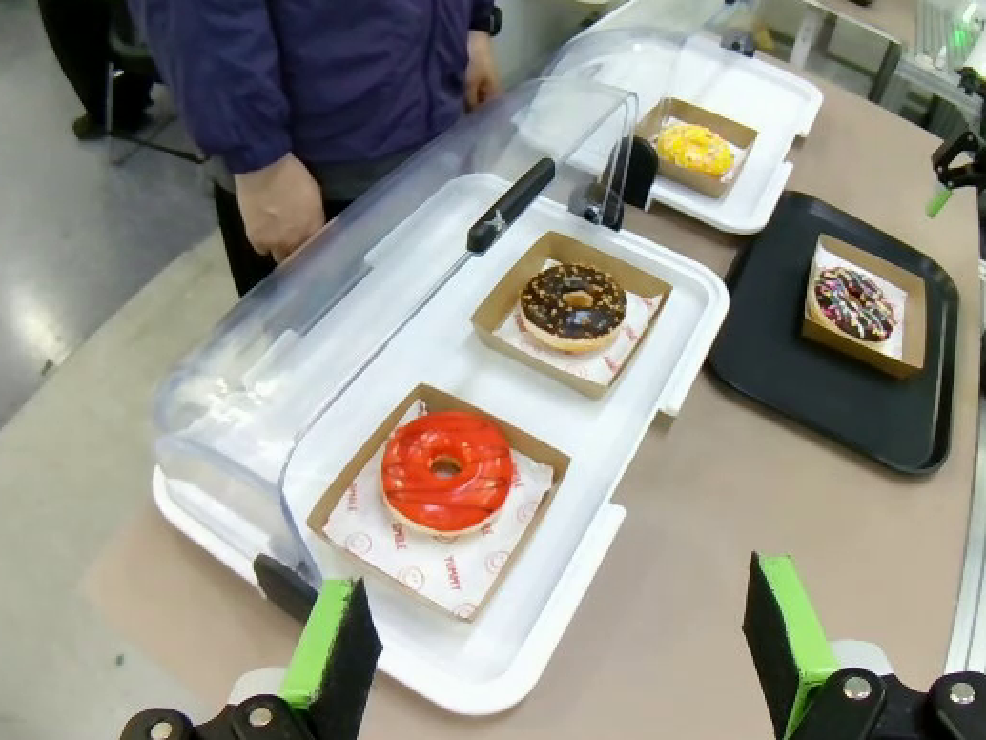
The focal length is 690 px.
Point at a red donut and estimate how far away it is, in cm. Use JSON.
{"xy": [447, 466], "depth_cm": 47.8}
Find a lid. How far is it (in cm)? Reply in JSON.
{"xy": [235, 405], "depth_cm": 41.2}
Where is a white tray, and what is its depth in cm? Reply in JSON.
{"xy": [475, 670], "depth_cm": 41.3}
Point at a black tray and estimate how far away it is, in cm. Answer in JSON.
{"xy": [895, 422], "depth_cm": 58.1}
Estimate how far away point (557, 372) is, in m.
0.543
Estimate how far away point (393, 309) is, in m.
0.556
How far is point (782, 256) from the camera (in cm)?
69.7
